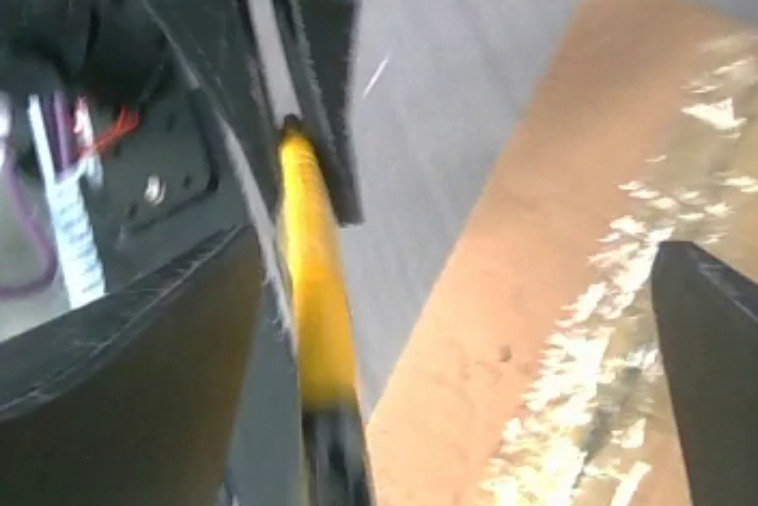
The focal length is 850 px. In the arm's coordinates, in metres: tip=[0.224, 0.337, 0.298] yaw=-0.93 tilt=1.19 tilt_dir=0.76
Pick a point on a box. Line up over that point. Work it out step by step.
Box: pixel (530, 472)
Spot straight below the gripper: (596, 336)
Offset right in the picture ≈ -0.026 m
Offset up in the picture ≈ -0.048 m
Picture right, in the arm's axes = (cos(yaw), sin(yaw)) = (cos(-0.93), sin(-0.93)) = (0.598, -0.802)
Picture up, in the arm's axes = (-sin(yaw), cos(yaw)) = (0.802, 0.598)
Move = offset right · picture right + offset up · picture up = -0.026 · (0.598, -0.802) + (-0.048) · (0.802, 0.598) = (-0.054, -0.008) m
New position = tip + move = (0.224, 0.337) + (-0.054, -0.008) = (0.170, 0.329) m
Length of the move = √((-0.054)² + (-0.008)²) = 0.055 m
Lined up to begin with (within 0.02 m)? 0.055 ≥ 0.02, so no
